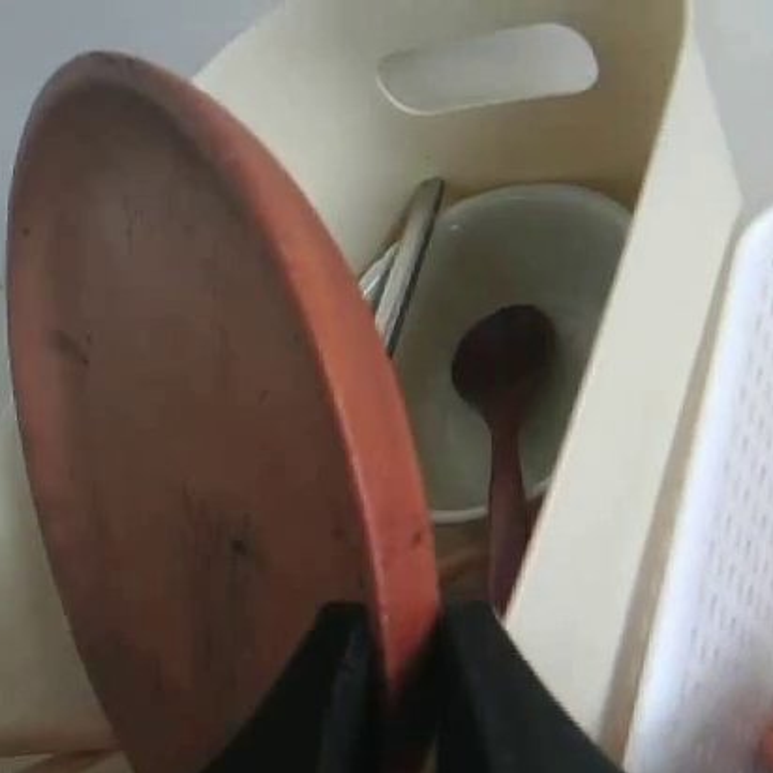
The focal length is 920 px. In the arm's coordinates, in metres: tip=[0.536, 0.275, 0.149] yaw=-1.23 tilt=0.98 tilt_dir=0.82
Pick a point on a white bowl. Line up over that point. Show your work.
White bowl: at (556, 261)
Going straight down, the gripper lands at: (688, 765)
Error right in the picture ≈ -0.033 m
Error up in the picture ≈ 0.169 m
Picture right, in the arm's axes = (cos(yaw), sin(yaw)) = (cos(-1.23), sin(-1.23)) = (0.334, -0.942)
Picture up, in the arm's axes = (-sin(yaw), cos(yaw)) = (0.942, 0.334)
Move = error right · picture right + error up · picture up = -0.033 · (0.334, -0.942) + 0.169 · (0.942, 0.334) = (0.148, 0.088) m
Target = tip + move = (0.536, 0.275) + (0.148, 0.088) = (0.684, 0.363) m
Distance to move = √(0.148² + 0.088²) = 0.172 m
Lined up already (within 0.02 m)? 0.172 ≥ 0.02, so no
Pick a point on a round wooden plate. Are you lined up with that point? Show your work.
Round wooden plate: at (179, 432)
Going straight down, the gripper lands at: (688, 765)
Error right in the picture ≈ -0.053 m
Error up in the picture ≈ 0.049 m
Picture right, in the arm's axes = (cos(yaw), sin(yaw)) = (cos(-1.23), sin(-1.23)) = (0.334, -0.942)
Picture up, in the arm's axes = (-sin(yaw), cos(yaw)) = (0.942, 0.334)
Move = error right · picture right + error up · picture up = -0.053 · (0.334, -0.942) + 0.049 · (0.942, 0.334) = (0.028, 0.066) m
Target = tip + move = (0.536, 0.275) + (0.028, 0.066) = (0.564, 0.341) m
Distance to move = √(0.028² + 0.066²) = 0.072 m
Lined up (within 0.02 m)? 0.072 ≥ 0.02, so no
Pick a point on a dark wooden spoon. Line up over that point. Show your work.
Dark wooden spoon: at (501, 406)
Going straight down, the gripper lands at: (688, 765)
Error right in the picture ≈ -0.055 m
Error up in the picture ≈ 0.117 m
Picture right, in the arm's axes = (cos(yaw), sin(yaw)) = (cos(-1.23), sin(-1.23)) = (0.334, -0.942)
Picture up, in the arm's axes = (-sin(yaw), cos(yaw)) = (0.942, 0.334)
Move = error right · picture right + error up · picture up = -0.055 · (0.334, -0.942) + 0.117 · (0.942, 0.334) = (0.092, 0.091) m
Target = tip + move = (0.536, 0.275) + (0.092, 0.091) = (0.628, 0.366) m
Distance to move = √(0.092² + 0.091²) = 0.129 m
Lined up already (within 0.02 m)? 0.129 ≥ 0.02, so no
